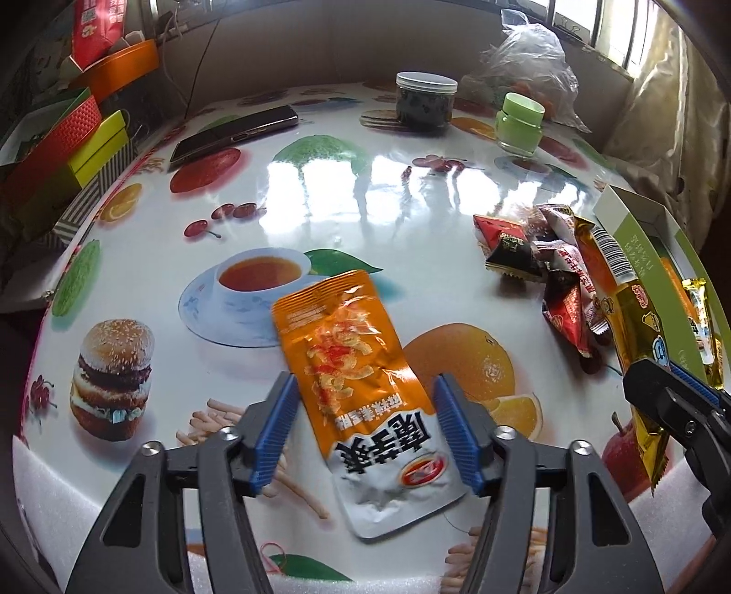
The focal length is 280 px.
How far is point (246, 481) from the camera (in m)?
0.06
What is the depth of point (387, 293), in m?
0.15
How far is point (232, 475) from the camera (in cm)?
6.0
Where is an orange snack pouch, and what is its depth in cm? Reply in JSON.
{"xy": [354, 398], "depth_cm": 11.4}
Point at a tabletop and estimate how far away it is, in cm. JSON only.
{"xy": [366, 183], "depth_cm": 20.2}
